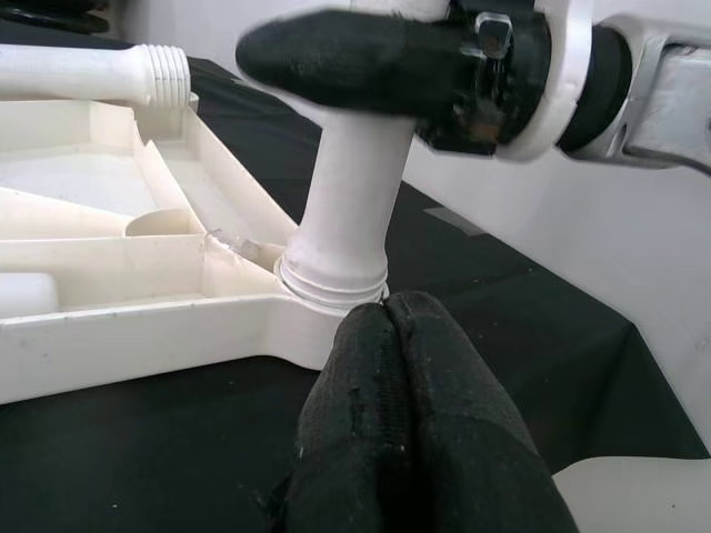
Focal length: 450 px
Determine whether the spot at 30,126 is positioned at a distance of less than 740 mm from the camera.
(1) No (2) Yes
2
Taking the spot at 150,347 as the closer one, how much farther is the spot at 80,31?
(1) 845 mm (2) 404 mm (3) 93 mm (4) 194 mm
1
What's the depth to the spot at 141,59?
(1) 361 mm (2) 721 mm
1
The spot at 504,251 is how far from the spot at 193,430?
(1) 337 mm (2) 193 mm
1
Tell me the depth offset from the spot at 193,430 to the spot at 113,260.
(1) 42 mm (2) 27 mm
2
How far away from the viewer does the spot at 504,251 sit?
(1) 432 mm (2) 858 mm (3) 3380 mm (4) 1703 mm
1
